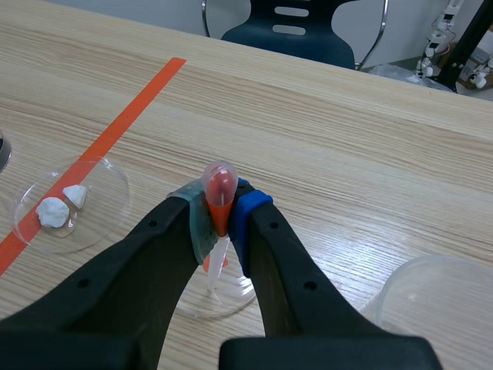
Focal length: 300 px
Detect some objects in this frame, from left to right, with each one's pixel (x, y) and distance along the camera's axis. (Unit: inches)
clear petri dish: [5, 149], 11.2 in
orange tape strip: [11, 247], 9.1 in
white chunk: [51, 212], 9.2 in
white chunk: [76, 194], 9.7 in
clear petri dish: [106, 204], 10.1 in
clear petri dish: [232, 291], 8.5 in
dark blue chair: [303, 28], 38.1 in
clear plastic cup: [447, 301], 5.6 in

